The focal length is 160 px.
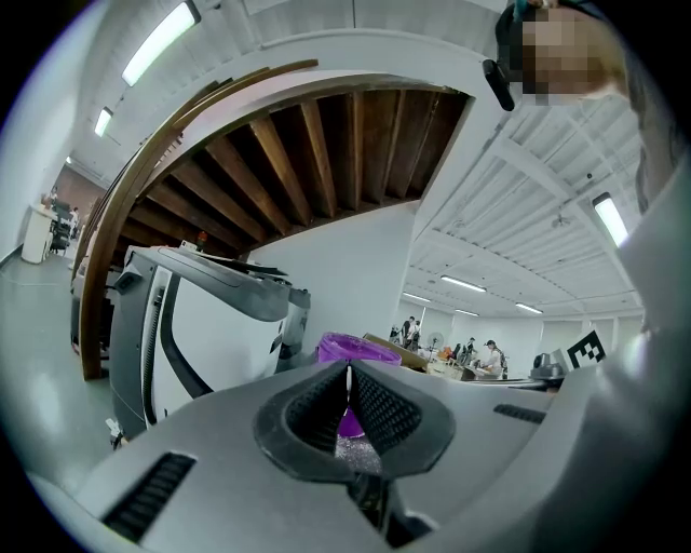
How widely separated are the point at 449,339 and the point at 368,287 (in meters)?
4.685

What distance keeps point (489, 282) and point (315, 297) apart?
3907 mm

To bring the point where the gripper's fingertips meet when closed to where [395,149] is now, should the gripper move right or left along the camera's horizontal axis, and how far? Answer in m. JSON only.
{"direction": "right", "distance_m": 0.420}

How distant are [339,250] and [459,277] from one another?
3290 millimetres

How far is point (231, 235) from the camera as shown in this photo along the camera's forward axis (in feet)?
4.868

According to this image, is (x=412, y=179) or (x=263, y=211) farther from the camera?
(x=412, y=179)

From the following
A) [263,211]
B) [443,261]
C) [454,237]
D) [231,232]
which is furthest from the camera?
[443,261]

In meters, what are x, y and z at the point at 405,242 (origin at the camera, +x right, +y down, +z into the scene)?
(0.670, -0.405, 1.700)

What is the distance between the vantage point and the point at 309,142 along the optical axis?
803 millimetres

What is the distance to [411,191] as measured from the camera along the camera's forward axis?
5.563 feet

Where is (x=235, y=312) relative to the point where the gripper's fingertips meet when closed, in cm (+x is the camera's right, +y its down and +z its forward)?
(-29.9, 3.6, 27.6)

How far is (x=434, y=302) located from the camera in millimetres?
4381

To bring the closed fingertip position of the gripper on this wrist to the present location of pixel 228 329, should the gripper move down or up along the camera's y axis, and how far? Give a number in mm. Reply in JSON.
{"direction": "down", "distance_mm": 82}

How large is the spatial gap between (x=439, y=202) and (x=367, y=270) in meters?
1.074

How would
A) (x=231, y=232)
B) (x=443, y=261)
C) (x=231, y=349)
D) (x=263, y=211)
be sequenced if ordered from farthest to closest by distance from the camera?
(x=443, y=261), (x=231, y=232), (x=263, y=211), (x=231, y=349)

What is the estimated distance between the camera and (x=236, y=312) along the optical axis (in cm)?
38.7

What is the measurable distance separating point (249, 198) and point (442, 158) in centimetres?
162.0

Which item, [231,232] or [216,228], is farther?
[231,232]

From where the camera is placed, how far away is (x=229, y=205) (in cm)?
111.0

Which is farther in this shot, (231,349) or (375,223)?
(375,223)

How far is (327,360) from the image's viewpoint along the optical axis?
256 mm

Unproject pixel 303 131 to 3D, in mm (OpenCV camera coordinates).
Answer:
(-232, -853, 730)

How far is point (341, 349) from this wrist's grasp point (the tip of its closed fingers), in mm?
157

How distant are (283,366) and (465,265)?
11.454 ft

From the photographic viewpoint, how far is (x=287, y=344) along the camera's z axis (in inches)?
43.00

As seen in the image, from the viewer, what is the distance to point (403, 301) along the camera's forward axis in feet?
15.660

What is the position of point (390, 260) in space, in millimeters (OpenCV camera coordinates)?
(482, -194, 1664)
